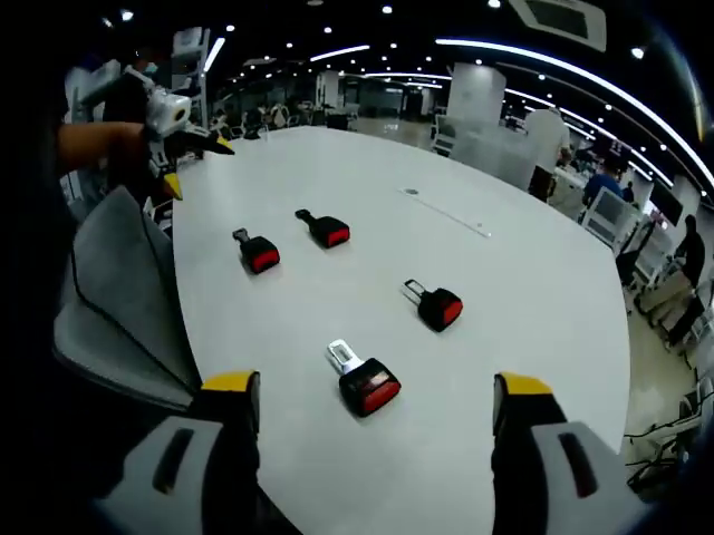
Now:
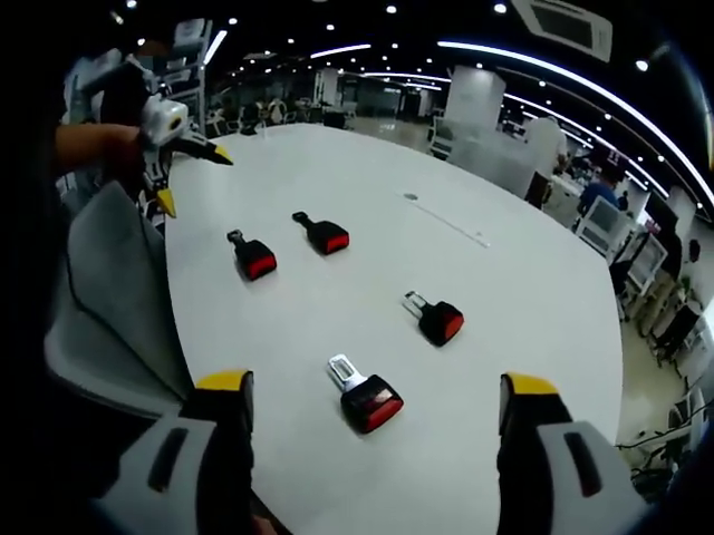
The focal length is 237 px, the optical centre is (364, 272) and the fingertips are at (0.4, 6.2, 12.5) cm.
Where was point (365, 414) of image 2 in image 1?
[362, 396]
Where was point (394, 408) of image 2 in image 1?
[391, 390]
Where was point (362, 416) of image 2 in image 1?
[359, 398]
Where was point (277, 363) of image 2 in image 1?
[280, 352]
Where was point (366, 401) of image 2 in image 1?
[363, 384]
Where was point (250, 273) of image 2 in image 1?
[254, 267]
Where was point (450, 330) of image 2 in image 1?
[448, 316]
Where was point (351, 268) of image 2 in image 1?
[353, 260]
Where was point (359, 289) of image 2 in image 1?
[360, 279]
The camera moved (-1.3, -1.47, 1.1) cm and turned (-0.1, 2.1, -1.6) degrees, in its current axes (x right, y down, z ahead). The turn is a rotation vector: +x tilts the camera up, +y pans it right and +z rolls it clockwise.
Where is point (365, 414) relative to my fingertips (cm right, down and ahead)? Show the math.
In image 1: (362, 396)
Lens distortion: too large to triangulate
Depth by eye: about 18.7 cm
Right of the camera: about 0.1 cm
Down from the camera: about 12.9 cm
Offset = (right, down, depth) - fingertips = (0.1, 12.9, 18.7) - (0.4, 6.2, 12.5) = (-0.3, 6.7, 6.2) cm
Between the fingers? no
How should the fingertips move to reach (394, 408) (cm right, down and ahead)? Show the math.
In image 1: (391, 390)
Lens distortion: too large to triangulate
Depth by eye: about 19.8 cm
Right of the camera: about 2.9 cm
Down from the camera: about 13.0 cm
Offset = (right, down, depth) - fingertips = (2.9, 13.0, 19.8) - (0.4, 6.2, 12.5) = (2.5, 6.8, 7.3) cm
Between the fingers? no
